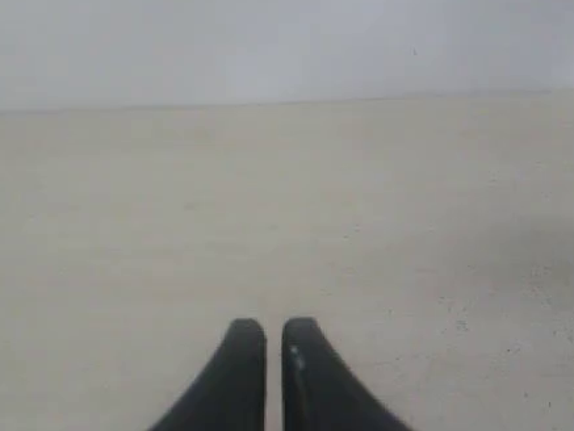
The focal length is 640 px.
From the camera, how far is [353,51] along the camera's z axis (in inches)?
25.13

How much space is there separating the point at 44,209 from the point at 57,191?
0.095 ft

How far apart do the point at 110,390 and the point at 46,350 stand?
0.175ft

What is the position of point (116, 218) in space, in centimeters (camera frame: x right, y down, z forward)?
(-12.9, 0.2, 48.5)

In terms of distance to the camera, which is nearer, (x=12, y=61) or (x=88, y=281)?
(x=88, y=281)

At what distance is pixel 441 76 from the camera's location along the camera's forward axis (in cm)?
65.7

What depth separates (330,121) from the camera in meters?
0.63

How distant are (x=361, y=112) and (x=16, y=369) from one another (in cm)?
41.4

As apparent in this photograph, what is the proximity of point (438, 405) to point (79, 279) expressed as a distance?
0.24 m

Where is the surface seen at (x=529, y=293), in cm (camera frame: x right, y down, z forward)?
(15.3, 4.9, 41.2)

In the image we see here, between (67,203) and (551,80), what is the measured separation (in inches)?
18.98

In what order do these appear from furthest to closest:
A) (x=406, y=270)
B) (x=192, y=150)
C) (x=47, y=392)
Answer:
(x=192, y=150), (x=406, y=270), (x=47, y=392)

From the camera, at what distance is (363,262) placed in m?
0.44

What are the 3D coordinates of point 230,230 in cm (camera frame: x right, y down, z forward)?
(-4.1, 1.1, 47.1)

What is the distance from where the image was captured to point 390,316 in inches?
15.50

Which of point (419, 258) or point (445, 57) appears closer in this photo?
point (419, 258)

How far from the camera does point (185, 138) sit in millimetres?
600

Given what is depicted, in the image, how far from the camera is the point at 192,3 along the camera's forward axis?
60.3cm

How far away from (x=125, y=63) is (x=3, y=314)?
0.32 m

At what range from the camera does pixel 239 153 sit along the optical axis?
0.57m

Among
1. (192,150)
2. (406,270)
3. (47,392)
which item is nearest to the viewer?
(47,392)

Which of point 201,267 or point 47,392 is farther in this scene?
point 201,267

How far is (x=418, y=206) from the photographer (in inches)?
19.61
